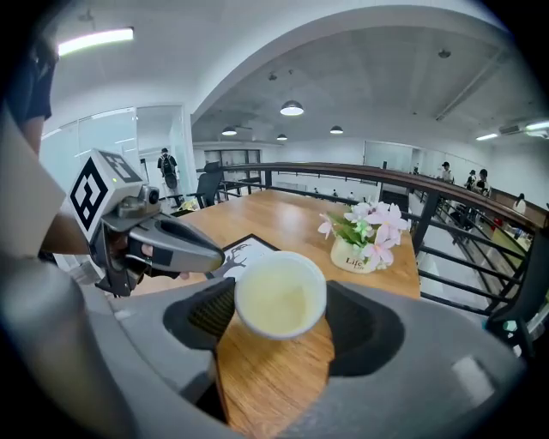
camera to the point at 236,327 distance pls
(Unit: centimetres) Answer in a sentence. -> The estimated depth of the point at 236,327 from the camera is 18.7 cm.
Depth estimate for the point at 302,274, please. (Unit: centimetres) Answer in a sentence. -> By my estimate, the point at 302,274 is 9.6 cm from the camera.
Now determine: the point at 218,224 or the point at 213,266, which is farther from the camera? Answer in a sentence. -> Between the point at 218,224 and the point at 213,266, the more distant from the lens is the point at 218,224.
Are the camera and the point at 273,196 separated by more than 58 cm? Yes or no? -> Yes.
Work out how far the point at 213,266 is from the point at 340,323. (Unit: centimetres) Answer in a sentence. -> Taking depth into account, the point at 213,266 and the point at 340,323 are 13.2 cm apart.
